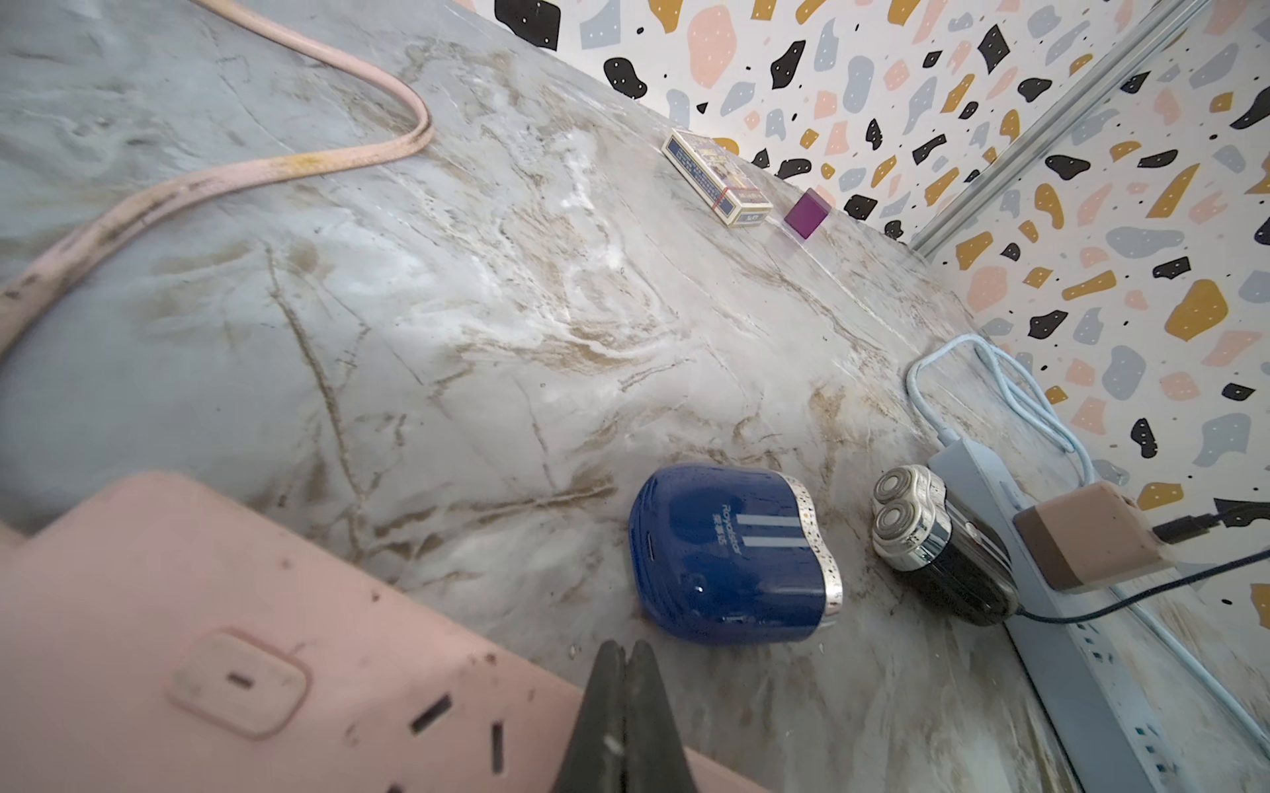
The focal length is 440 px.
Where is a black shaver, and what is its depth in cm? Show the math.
Location: (942, 550)
Opposite edges: (909, 581), (972, 521)
Apparent size = sqrt((972 - 909)^2 + (581 - 521)^2) = 87 px
Physical size: about 4.2 cm
Distance = focal length * physical size / apparent size = 440 * 4.2 / 87 = 21.2 cm
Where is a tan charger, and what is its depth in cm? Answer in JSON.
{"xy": [1086, 536], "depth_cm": 22.2}
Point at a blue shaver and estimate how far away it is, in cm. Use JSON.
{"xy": [727, 555], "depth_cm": 13.1}
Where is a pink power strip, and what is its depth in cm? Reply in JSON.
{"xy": [205, 617], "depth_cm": 7.0}
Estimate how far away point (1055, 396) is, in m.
0.591
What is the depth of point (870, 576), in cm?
20.8
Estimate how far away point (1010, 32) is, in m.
0.502
